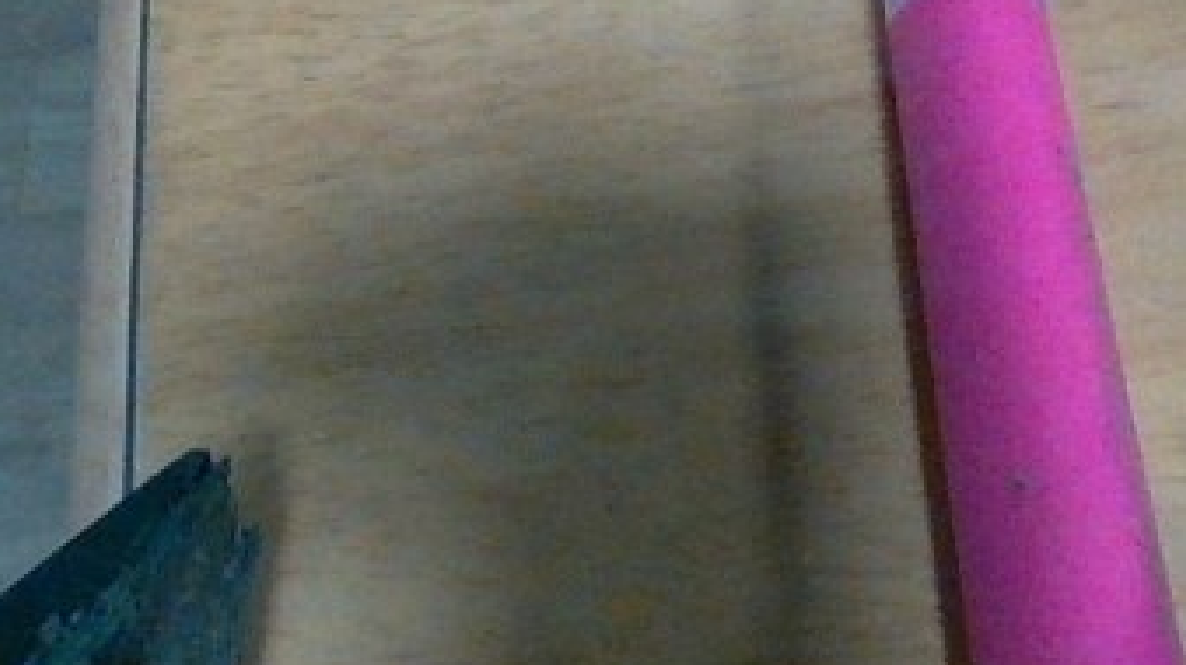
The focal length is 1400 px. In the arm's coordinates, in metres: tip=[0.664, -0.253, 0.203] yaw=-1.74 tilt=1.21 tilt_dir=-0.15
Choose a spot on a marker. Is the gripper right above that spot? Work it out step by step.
Marker: at (1037, 491)
Where the gripper would land: (778, 620)
Gap right in the image ≈ 0.019 m
Gap up in the image ≈ 0.004 m
Image right, in the arm's axes = (cos(yaw), sin(yaw)) = (cos(-1.74), sin(-1.74)) = (-0.168, -0.986)
Image up, in the arm's axes = (-sin(yaw), cos(yaw)) = (0.986, -0.168)
Move = gap right × image right + gap up × image up = 0.019 × (-0.168, -0.986) + 0.004 × (0.986, -0.168) = (0.001, -0.019) m
New position = tip + move = (0.664, -0.253) + (0.001, -0.019) = (0.665, -0.272) m
Length of the move = √(0.001² + (-0.019)²) = 0.019 m
Lined up (within 0.02 m)? 0.019 < 0.02, so yes
